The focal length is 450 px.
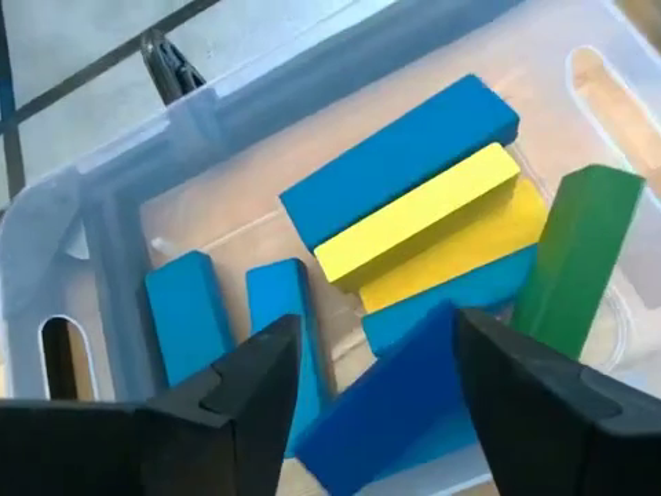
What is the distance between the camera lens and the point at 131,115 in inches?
56.40

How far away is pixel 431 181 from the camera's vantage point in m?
0.157

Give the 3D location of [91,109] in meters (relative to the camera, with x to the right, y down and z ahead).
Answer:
(-0.815, -0.472, 1.496)

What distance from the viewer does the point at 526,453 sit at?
7.3 centimetres

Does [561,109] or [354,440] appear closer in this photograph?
[354,440]

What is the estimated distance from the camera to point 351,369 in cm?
18.6

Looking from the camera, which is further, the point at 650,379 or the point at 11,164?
the point at 11,164

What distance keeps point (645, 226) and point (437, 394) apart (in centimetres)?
10.6

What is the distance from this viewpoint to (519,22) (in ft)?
0.689

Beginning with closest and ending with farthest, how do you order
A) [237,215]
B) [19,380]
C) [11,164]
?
[19,380] → [237,215] → [11,164]

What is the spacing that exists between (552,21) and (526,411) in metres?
0.199

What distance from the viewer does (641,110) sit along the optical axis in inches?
7.26

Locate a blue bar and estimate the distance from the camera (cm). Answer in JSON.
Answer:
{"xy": [393, 400], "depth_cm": 14.6}

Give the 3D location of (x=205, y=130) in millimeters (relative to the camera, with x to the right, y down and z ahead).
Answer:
(-59, -56, 211)

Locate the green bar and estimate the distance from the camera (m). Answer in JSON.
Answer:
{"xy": [572, 262], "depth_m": 0.126}

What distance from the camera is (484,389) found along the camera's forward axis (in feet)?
0.287

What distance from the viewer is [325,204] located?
0.578ft

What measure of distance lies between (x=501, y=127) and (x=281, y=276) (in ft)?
0.334

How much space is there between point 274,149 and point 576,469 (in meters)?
0.194
